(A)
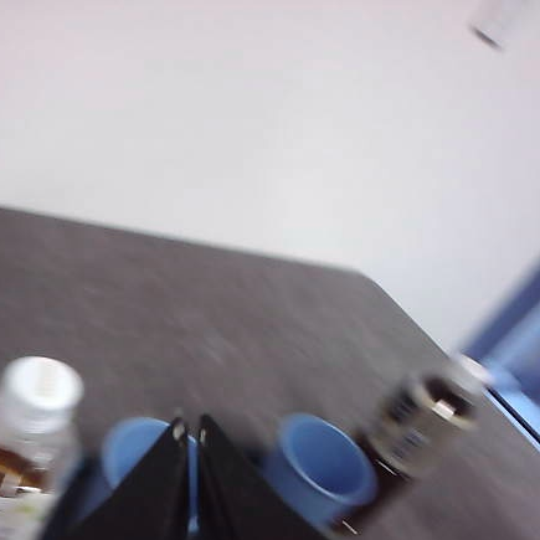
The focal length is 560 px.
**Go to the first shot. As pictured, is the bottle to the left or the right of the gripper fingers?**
right

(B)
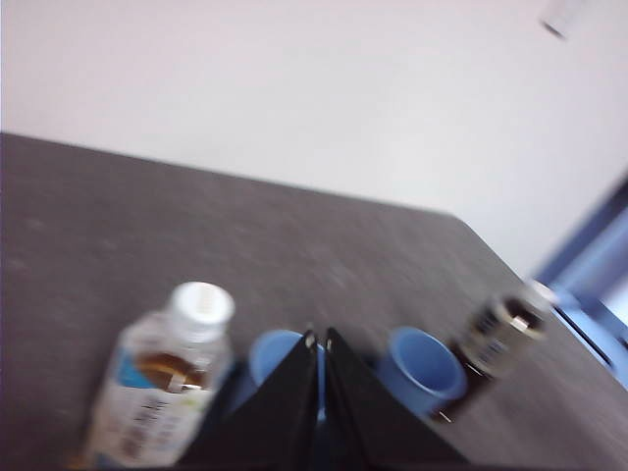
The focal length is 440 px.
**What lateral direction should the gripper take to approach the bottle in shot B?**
right

